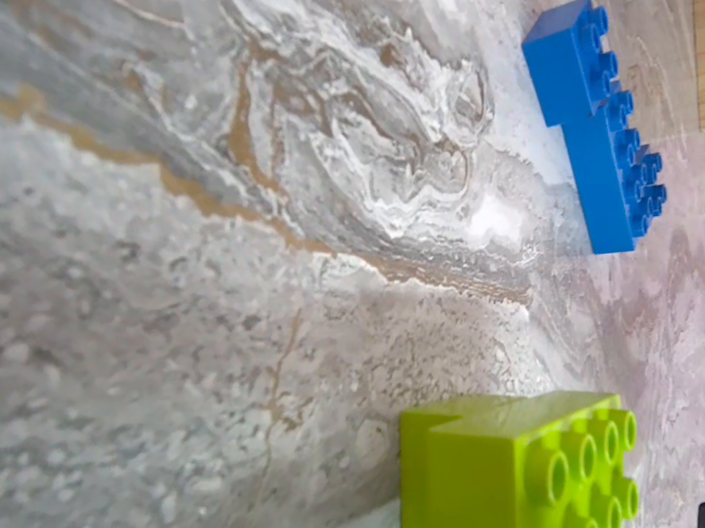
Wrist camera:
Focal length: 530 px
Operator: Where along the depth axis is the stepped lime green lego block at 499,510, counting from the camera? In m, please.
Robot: roughly 0.087 m
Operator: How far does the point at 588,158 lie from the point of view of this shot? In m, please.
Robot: roughly 0.213 m
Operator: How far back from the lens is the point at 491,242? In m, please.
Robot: roughly 0.162 m
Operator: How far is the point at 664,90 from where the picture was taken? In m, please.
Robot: roughly 0.380 m
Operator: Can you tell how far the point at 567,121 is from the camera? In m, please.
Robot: roughly 0.196 m
